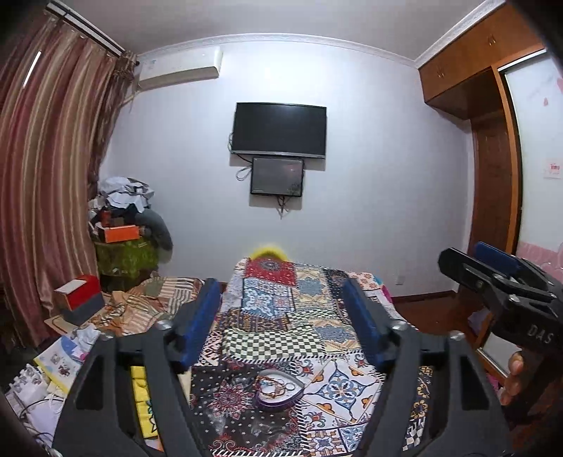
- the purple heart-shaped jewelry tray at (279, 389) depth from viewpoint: 0.34 metres
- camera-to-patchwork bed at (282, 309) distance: 0.80 metres
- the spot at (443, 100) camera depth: 1.38 metres
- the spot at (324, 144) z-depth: 1.58 metres
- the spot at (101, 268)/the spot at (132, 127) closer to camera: the spot at (101, 268)
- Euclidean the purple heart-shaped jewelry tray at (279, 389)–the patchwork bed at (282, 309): 0.46 metres
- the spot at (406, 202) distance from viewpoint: 1.72 metres
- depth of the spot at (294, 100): 1.58 metres
